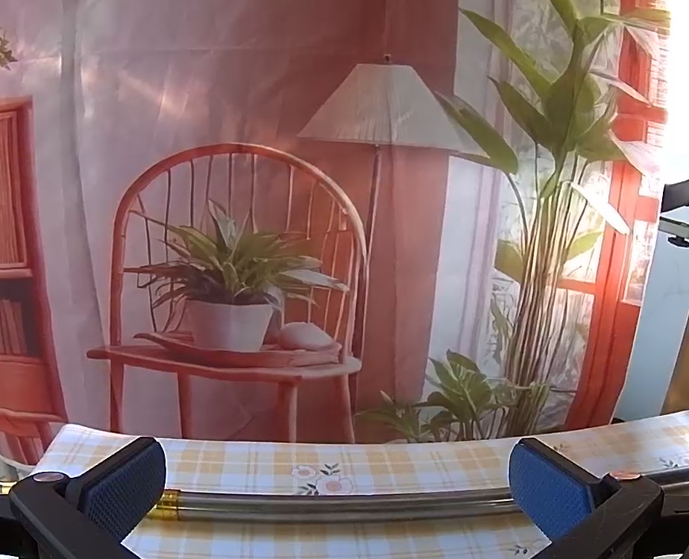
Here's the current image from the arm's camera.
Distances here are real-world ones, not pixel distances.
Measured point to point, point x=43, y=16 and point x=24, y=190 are 11.4 inches apart.
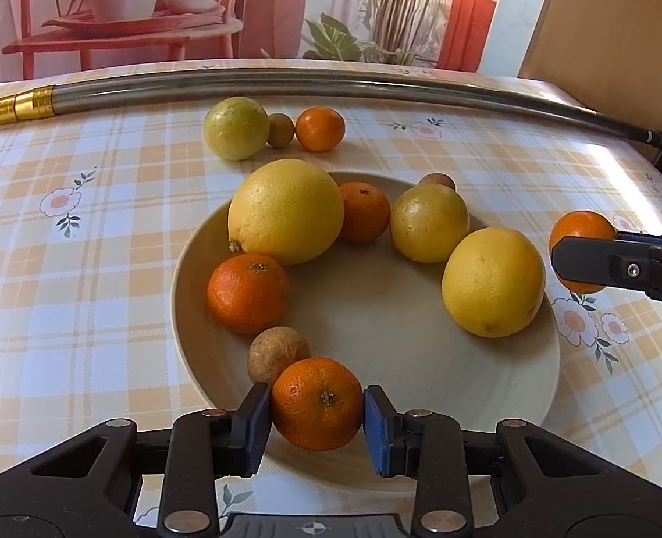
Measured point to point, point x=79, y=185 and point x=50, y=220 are 1.5 inches apart.
